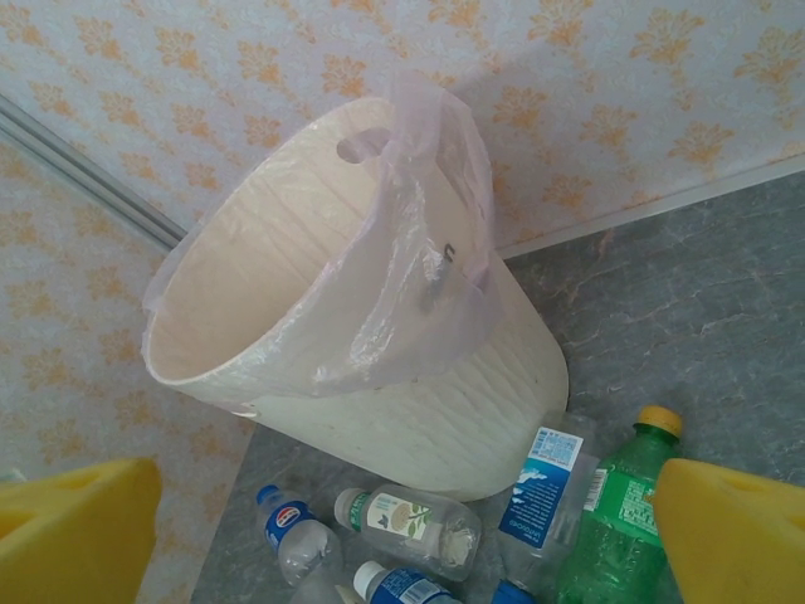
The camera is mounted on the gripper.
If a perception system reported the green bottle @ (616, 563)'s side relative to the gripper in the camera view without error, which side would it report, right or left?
right
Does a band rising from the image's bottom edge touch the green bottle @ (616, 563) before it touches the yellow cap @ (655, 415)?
yes
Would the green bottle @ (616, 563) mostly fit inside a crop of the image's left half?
no
